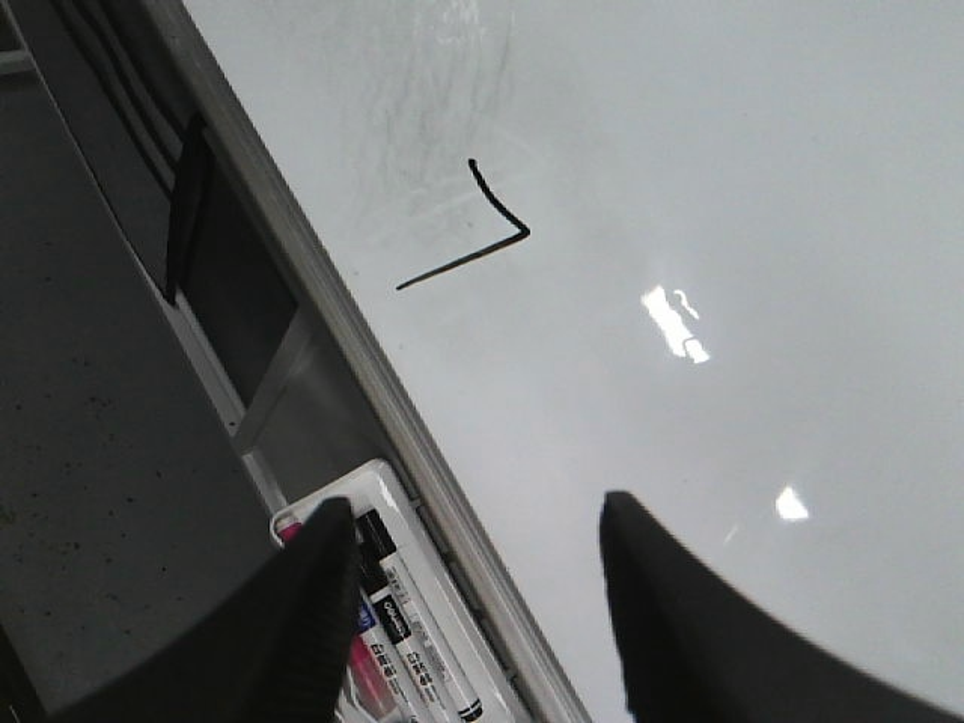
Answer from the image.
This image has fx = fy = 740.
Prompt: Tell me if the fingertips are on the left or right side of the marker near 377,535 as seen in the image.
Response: Right.

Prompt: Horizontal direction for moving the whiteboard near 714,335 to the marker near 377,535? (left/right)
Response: Left.

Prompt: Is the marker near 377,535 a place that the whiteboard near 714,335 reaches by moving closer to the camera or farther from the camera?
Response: Farther.

